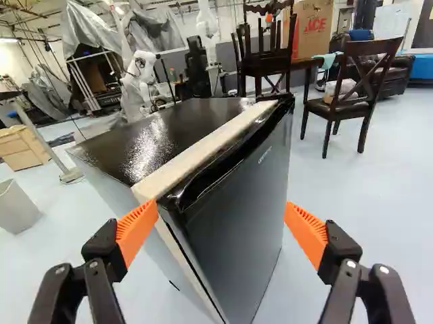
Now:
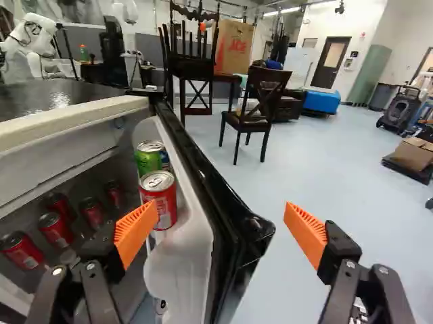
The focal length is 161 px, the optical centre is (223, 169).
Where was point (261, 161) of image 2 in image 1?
[359, 152]
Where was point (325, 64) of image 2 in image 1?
[430, 17]
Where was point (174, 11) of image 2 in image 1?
[247, 12]
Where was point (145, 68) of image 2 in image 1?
[221, 75]
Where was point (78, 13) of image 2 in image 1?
[164, 42]
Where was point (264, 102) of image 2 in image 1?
[366, 80]
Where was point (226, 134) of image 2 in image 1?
[308, 125]
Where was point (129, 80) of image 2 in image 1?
[212, 90]
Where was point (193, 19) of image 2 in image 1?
[267, 13]
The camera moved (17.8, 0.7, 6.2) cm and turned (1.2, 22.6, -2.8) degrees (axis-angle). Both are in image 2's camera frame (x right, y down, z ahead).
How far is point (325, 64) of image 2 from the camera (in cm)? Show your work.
Match in image 1: (430, 17)
Lens distortion: too large to triangulate
Estimated depth: about 533.5 cm
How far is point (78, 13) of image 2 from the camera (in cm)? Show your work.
Match in image 1: (164, 42)
Lens distortion: too large to triangulate
Estimated depth: about 251.8 cm
